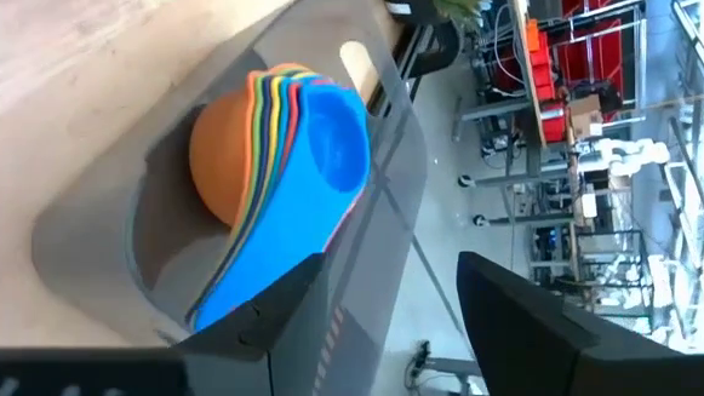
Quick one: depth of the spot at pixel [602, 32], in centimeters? 374.5 centimeters.
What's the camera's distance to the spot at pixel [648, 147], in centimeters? 276.5 centimeters.
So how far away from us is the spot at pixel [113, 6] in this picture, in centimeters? 17.6 centimeters.
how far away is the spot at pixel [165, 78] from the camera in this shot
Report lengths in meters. 0.195 meters.
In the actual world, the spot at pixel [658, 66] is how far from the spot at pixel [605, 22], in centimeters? 92.8 centimeters.
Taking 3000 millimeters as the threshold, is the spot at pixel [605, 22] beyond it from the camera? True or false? True.
